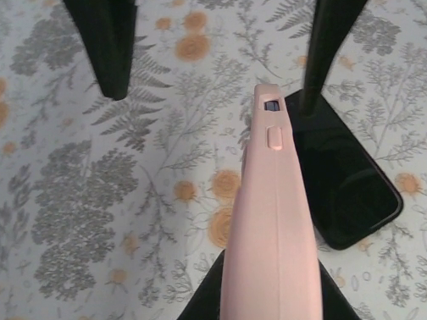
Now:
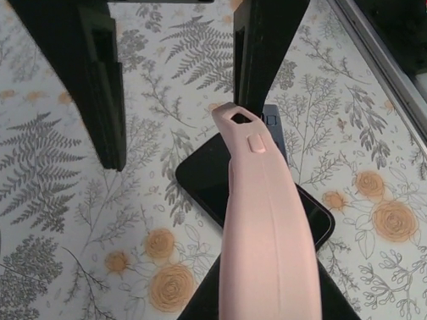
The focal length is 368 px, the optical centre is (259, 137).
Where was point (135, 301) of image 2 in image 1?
[195, 231]
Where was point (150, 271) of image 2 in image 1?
[213, 207]
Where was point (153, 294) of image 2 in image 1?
[212, 228]
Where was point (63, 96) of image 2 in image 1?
[162, 22]
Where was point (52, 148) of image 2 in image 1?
[144, 71]
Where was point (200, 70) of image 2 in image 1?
[296, 18]
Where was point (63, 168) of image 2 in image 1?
[150, 92]
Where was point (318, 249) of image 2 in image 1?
[377, 230]
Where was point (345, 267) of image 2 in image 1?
[402, 253]
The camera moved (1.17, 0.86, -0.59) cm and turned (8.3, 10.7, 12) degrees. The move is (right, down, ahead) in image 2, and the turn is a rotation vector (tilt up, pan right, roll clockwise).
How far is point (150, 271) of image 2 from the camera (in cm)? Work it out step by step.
In image 1: (213, 207)
Lens distortion: small
Without the rotation = (213, 207) rotated by (-8.3, -10.7, -12) degrees = (161, 284)
Disparity in y = 284 − 271 = 13 px
Pixels from centre = 284 − 137 = 147 px
Depth = (focal length × move down − pixels from centre × move ahead) ÷ disparity = (368 × 0.86 − 147 × (-0.59)) ÷ 13 = (316.48 − (-86.73)) ÷ 13 = 403.21 ÷ 13 = 31.0 cm
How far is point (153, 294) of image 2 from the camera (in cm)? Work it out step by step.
In image 1: (212, 228)
Lens distortion: small
Without the rotation = (212, 228) rotated by (-8.3, -10.7, -12) degrees = (164, 308)
Disparity in y = 308 − 294 = 14 px
Pixels from centre = 308 − 137 = 171 px
Depth = (focal length × move down − pixels from centre × move ahead) ÷ disparity = (368 × 0.86 − 171 × (-0.59)) ÷ 14 = (316.48 − (-100.89)) ÷ 14 = 417.37 ÷ 14 = 29.8 cm
